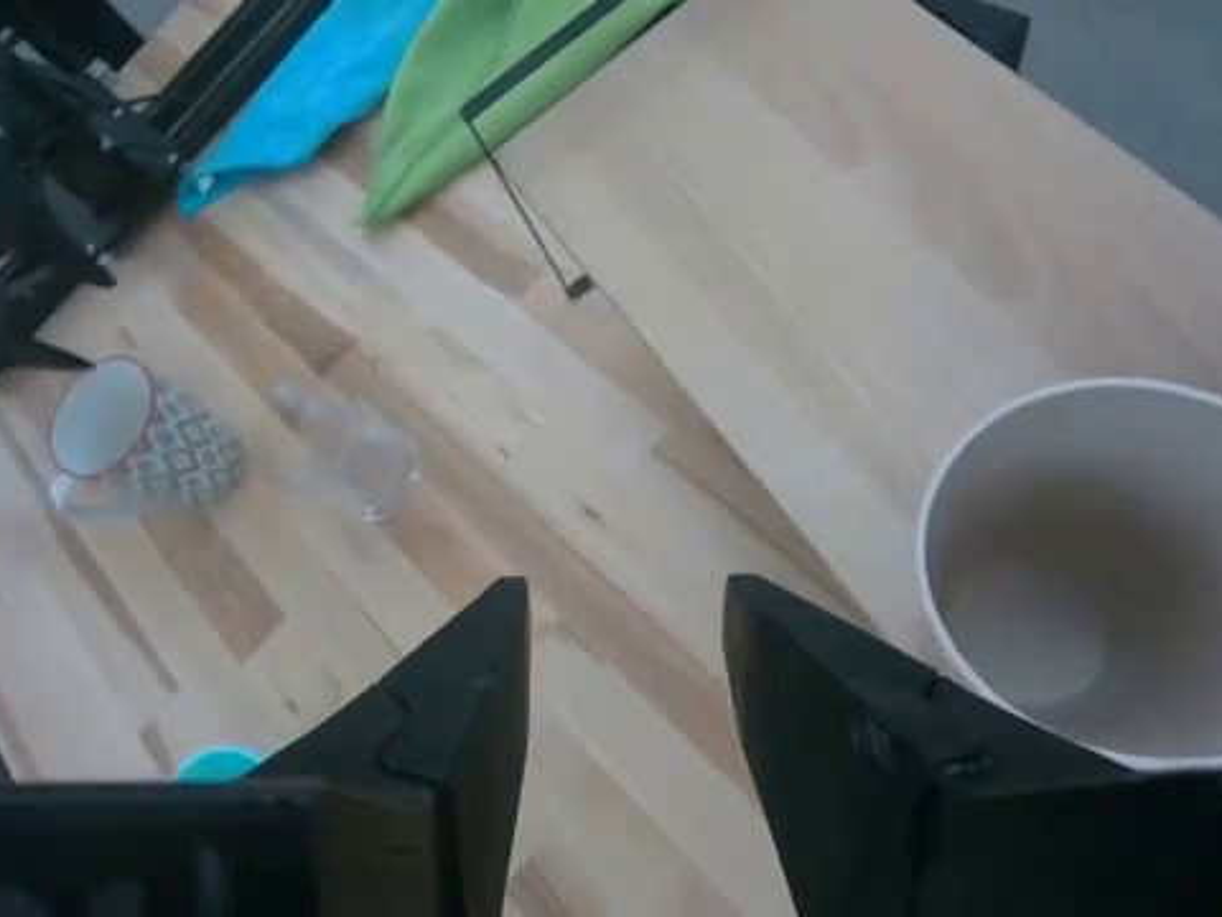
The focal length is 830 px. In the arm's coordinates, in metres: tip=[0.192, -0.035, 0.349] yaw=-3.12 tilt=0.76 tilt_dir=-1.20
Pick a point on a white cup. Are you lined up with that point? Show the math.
White cup: pixel (1141, 523)
Where the gripper would land if lowered vertically: (787, 723)
Offset right in the picture ≈ 0.108 m
Offset up in the picture ≈ 0.040 m
Picture right, in the arm's axes = (cos(yaw), sin(yaw)) = (cos(-3.12), sin(-3.12)) = (-1.000, -0.022)
Picture up, in the arm's axes = (-sin(yaw), cos(yaw)) = (0.022, -1.000)
Move = offset right × picture right + offset up × picture up = 0.108 × (-1.000, -0.022) + 0.040 × (0.022, -1.000) = (-0.107, -0.042) m
Goal = tip + move = (0.192, -0.035) + (-0.107, -0.042) = (0.085, -0.077) m
Length of the move = √((-0.107)² + (-0.042)²) = 0.115 m
Lined up (within 0.02 m)? 0.115 ≥ 0.02, so no
